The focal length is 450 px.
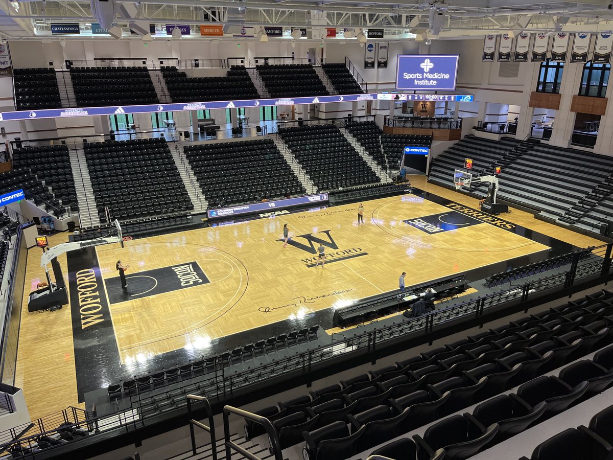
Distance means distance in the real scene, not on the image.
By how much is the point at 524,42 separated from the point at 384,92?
37.4 feet

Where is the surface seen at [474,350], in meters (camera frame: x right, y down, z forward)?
(3.51, 2.51, 9.34)

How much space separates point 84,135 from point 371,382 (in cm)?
2452

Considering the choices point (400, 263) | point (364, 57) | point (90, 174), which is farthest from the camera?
point (364, 57)

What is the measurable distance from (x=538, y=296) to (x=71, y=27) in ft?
69.2

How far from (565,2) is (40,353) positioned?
57.5 ft

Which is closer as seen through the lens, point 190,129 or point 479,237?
point 479,237

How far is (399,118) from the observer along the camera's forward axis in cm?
3303

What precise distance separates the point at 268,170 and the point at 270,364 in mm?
19499

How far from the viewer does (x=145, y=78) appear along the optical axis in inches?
1203

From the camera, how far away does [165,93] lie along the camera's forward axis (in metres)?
30.6

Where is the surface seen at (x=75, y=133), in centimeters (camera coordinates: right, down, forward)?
(-1478, -617, 2866)

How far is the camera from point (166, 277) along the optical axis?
1723 cm

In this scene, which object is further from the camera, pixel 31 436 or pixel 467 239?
pixel 467 239

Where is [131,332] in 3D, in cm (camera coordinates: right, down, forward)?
(-539, 315, 1377)

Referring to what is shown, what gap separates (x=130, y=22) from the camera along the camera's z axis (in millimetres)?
12922

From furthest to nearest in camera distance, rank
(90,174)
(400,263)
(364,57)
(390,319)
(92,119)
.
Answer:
(364,57) → (92,119) → (90,174) → (400,263) → (390,319)

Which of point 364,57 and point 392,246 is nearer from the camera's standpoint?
point 392,246

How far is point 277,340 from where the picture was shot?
486 inches

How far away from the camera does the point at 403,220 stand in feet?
76.4

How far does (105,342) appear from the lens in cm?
1330

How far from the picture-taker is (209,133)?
98.7 feet

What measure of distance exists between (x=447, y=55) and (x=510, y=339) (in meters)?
24.6
